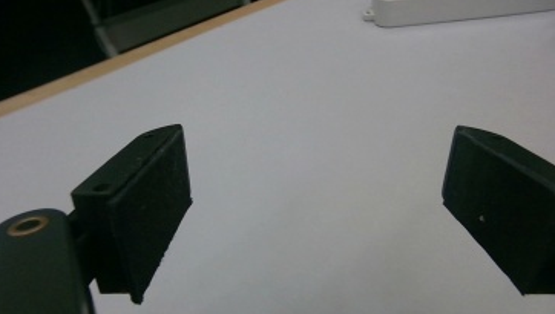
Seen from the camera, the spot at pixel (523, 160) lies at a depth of 7.5 centimetres.
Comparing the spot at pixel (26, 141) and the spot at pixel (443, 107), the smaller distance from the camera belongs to the spot at pixel (443, 107).
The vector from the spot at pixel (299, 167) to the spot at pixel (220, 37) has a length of 29.2 centimetres.
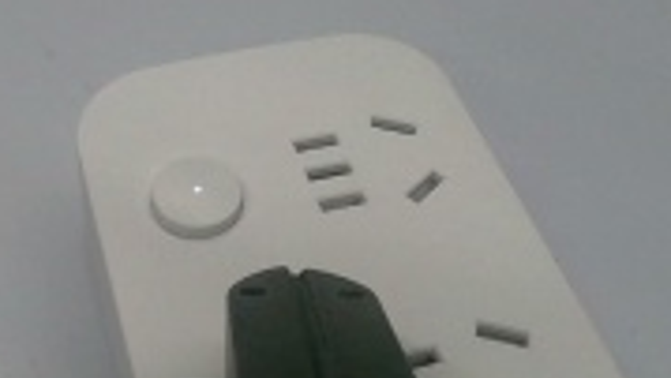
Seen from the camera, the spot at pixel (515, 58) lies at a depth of 20.8 centimetres.
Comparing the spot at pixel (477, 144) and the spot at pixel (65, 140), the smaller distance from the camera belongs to the spot at pixel (477, 144).
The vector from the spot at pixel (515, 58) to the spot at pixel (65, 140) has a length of 10.8 centimetres.
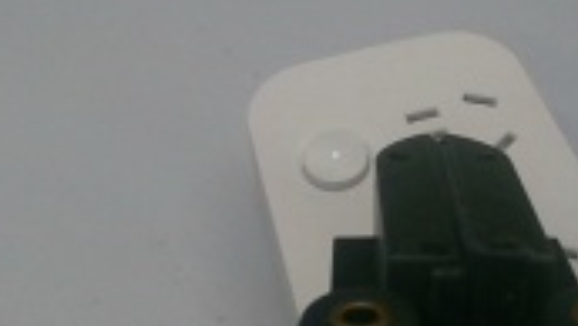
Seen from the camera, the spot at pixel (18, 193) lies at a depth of 20.1 centimetres.
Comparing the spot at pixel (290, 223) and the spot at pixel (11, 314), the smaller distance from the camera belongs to the spot at pixel (290, 223).
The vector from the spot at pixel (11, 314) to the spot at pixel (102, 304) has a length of 2.1 centimetres.
